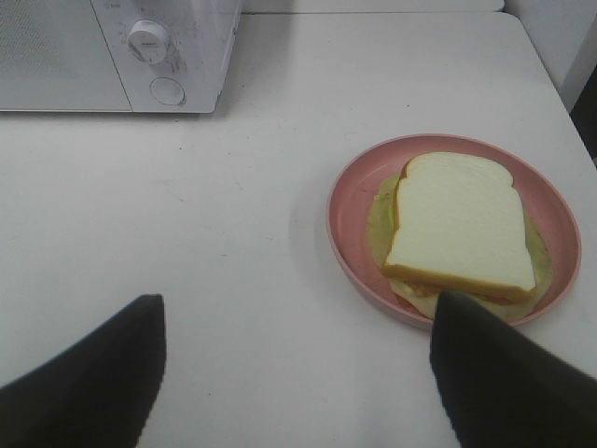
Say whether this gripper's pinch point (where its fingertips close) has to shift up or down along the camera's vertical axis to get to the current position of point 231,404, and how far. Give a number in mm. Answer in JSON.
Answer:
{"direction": "down", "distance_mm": 111}

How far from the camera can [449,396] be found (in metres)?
0.111

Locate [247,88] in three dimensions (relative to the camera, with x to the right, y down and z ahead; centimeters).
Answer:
(-6.3, -14.5, 57.6)

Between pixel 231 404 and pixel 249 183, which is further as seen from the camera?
pixel 249 183

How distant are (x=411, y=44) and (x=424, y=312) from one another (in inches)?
16.09

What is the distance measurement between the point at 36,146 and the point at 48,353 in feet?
0.834

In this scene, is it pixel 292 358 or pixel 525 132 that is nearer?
pixel 292 358

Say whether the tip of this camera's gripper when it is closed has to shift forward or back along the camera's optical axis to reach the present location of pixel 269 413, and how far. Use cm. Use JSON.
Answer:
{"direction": "forward", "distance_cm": 21.1}

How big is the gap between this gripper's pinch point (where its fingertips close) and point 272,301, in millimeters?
272

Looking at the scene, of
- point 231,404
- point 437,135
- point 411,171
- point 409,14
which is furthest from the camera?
point 409,14

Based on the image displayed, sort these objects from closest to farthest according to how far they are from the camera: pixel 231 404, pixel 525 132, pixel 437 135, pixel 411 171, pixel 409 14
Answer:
pixel 231 404 → pixel 411 171 → pixel 437 135 → pixel 525 132 → pixel 409 14

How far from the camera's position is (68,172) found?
49.1 centimetres

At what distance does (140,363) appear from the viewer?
3.96 inches

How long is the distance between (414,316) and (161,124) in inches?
13.96

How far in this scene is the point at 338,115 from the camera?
539 millimetres

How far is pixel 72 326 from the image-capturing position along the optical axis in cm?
37.9

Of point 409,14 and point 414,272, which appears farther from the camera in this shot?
point 409,14

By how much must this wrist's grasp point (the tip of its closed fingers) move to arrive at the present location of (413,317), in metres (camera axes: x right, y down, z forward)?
(0.085, 0.051, 0.224)

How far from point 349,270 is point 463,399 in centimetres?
26.6

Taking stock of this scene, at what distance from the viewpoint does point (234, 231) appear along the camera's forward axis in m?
0.435

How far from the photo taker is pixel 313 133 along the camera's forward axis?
52.1 cm

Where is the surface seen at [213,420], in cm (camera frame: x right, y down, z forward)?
(-6.0, 15.1, 33.0)

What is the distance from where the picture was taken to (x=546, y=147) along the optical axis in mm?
498

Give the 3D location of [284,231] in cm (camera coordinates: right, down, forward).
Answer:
(-1.3, 2.4, 43.2)

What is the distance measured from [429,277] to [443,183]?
0.090 metres

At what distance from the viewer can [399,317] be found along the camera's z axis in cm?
35.8

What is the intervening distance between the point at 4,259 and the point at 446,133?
0.431 meters
